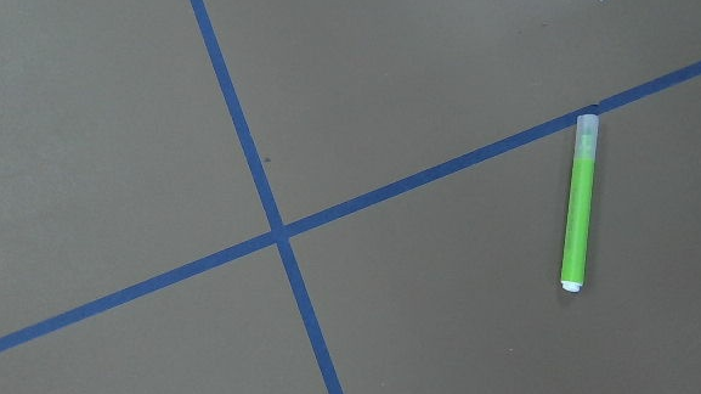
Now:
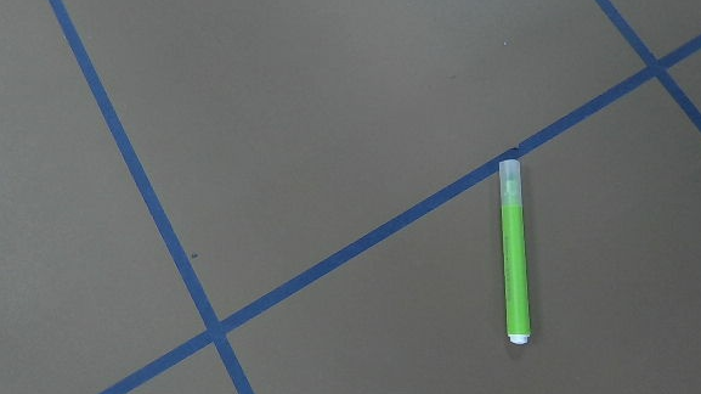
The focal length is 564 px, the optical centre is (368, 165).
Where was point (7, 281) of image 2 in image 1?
[86, 157]
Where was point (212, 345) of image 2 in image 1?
[274, 246]
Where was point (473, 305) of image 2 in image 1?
[530, 249]
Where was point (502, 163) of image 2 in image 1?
[581, 117]
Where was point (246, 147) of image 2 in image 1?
[329, 64]
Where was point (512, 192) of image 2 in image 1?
[586, 146]
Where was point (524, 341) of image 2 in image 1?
[576, 289]
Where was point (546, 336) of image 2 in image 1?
[597, 288]
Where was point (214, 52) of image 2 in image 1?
out of view
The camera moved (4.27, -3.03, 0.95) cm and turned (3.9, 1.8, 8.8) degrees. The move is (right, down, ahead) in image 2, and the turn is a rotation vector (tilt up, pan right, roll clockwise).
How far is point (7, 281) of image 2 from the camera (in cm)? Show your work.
Match in image 1: (86, 157)
Lens distortion: small
Without the rotation = (86, 157) rotated by (-3.9, -1.8, -8.8) degrees = (67, 241)
Shift in x = 67 - 7 = 60 px
Pixels from centre = 67 - 368 = -301 px
Depth = (focal length * move right - pixels from centre * move ahead) / shift = (564 * 4.27 - (-301) * 0.95) / 60 = (2408.28 - (-285.95)) / 60 = 2694.23 / 60 = 44.9 cm
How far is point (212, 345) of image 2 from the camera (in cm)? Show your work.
Match in image 1: (274, 246)
Lens distortion: small
Without the rotation = (274, 246) rotated by (-3.9, -1.8, -8.8) degrees = (271, 301)
Shift in x = 271 - 212 = 59 px
Pixels from centre = 271 - 368 = -97 px
Depth = (focal length * move right - pixels from centre * move ahead) / shift = (564 * 4.27 - (-97) * 0.95) / 59 = (2408.28 - (-92.15)) / 59 = 2500.43 / 59 = 42.4 cm
